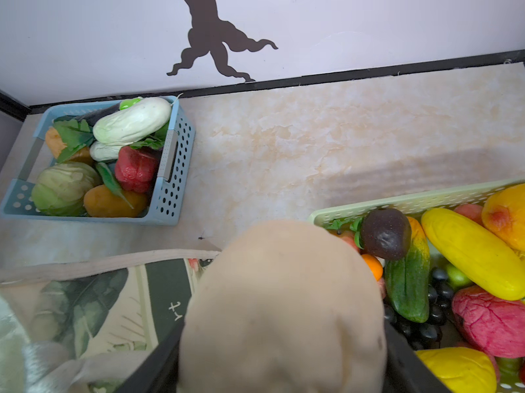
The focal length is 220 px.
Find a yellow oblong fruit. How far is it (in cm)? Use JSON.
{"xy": [478, 252], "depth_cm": 23.9}
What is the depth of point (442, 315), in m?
0.259
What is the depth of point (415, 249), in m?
0.270
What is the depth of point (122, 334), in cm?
18.9
